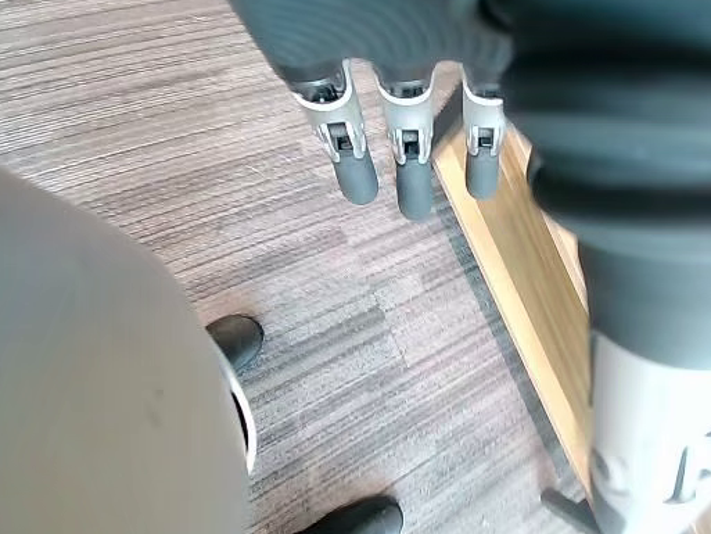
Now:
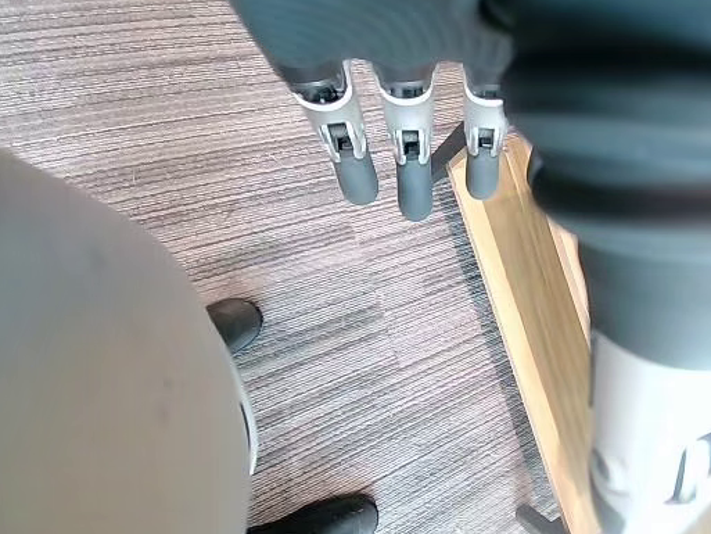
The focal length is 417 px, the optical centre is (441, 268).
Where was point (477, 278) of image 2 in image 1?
[475, 269]
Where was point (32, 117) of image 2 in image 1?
[10, 156]
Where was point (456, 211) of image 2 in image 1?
[447, 205]
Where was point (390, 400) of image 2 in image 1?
[401, 399]
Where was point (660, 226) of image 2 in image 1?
on the gripper
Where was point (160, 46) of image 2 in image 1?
[130, 71]
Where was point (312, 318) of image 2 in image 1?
[313, 326]
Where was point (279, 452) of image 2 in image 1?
[295, 464]
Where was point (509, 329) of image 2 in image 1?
[512, 316]
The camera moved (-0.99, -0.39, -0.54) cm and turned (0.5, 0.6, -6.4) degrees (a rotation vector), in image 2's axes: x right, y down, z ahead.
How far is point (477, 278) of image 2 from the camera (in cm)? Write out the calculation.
Same point in image 1: (475, 269)
Lens distortion: small
Corrected for the turn = (475, 269) rotated by (-0.5, -0.6, 6.4) degrees = (470, 276)
Shift in x = 470 - 477 = -7 px, too small to triangulate
Depth by eye ≈ 65.0 cm
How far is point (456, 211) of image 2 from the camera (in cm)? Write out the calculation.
Same point in image 1: (447, 205)
Lens distortion: small
Corrected for the turn = (447, 205) rotated by (-0.5, -0.6, 6.4) degrees = (449, 210)
Shift in x = 449 - 456 = -7 px, too small to triangulate
Depth by eye ≈ 64.4 cm
